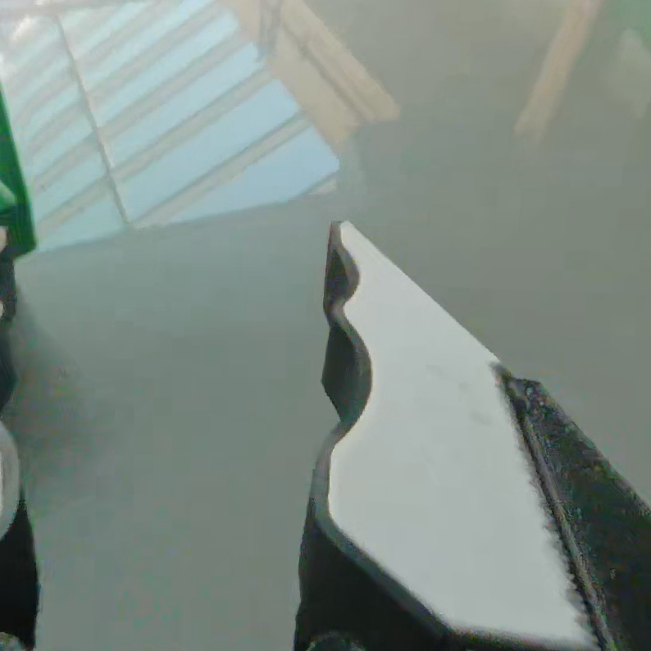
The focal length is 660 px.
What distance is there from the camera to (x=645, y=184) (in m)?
0.37

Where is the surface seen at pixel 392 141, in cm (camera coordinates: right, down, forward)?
(3.2, -10.1, 37.2)

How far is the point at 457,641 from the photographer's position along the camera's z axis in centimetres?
6.7

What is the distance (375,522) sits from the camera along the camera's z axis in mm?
76

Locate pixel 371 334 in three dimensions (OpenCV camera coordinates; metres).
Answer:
(0.006, 0.001, 0.105)

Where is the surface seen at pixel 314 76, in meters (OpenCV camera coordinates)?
(-0.010, -0.153, 0.407)

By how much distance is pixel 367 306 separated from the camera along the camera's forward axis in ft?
0.37

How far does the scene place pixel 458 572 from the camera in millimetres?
73

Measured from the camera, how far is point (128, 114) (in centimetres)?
36.1

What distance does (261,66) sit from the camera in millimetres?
408

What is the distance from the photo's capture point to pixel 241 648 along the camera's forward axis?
0.20 m

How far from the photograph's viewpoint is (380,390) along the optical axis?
0.10 m
